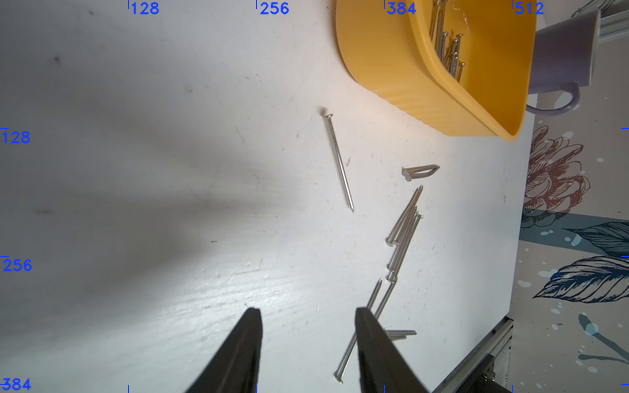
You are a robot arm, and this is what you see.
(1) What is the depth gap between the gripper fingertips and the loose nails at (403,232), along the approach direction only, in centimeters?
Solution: about 12.8 cm
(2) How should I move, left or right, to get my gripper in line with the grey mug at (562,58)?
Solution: right
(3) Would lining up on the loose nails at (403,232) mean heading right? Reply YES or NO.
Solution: YES
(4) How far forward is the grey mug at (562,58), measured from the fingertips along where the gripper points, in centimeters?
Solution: about 25.4 cm
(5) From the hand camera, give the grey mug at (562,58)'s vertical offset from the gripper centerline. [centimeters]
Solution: 10.4 cm up
